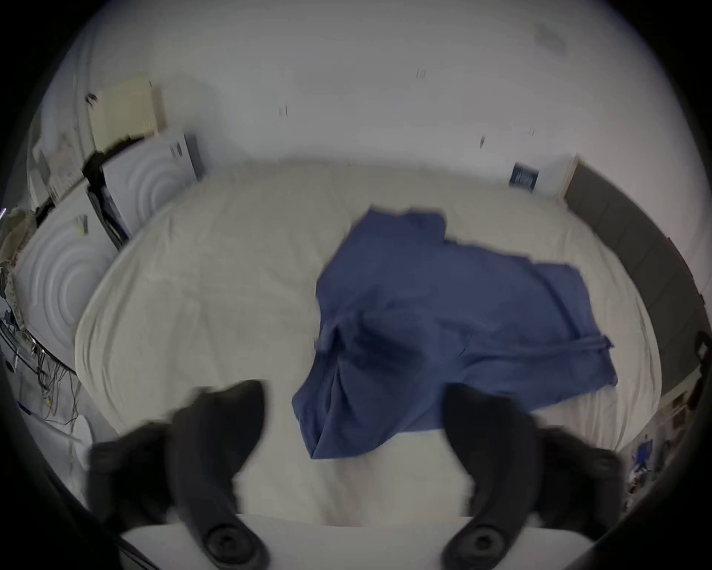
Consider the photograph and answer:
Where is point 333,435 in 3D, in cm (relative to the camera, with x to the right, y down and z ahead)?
(-2.4, 15.8, 18.7)

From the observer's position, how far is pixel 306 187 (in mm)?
589

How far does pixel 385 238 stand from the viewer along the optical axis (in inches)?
15.83

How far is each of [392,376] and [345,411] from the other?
7.1 centimetres

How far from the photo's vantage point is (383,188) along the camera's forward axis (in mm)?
597

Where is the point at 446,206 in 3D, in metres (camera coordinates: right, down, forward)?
(0.259, -0.229, 0.543)

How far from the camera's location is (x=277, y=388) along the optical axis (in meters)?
0.237

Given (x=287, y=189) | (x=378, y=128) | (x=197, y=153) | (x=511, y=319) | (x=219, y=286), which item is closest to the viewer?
(x=511, y=319)

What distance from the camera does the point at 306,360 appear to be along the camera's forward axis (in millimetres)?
264

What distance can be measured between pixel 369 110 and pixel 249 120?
0.620 metres

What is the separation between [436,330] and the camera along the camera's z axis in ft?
0.920

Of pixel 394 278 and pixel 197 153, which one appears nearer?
pixel 394 278

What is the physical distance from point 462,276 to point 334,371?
275 mm

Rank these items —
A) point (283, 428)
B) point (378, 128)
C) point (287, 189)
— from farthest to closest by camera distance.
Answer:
1. point (378, 128)
2. point (287, 189)
3. point (283, 428)

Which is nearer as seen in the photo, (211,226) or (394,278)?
(394,278)

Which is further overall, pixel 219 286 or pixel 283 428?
pixel 219 286

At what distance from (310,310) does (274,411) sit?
0.154m

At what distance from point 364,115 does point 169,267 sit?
3.163ft

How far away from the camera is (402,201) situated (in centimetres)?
54.0

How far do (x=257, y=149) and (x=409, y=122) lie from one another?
31.51 inches

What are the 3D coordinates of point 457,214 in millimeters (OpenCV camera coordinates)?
(276, -195, 514)

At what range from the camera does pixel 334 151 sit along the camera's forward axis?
0.919 meters

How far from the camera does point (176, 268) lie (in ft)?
1.208
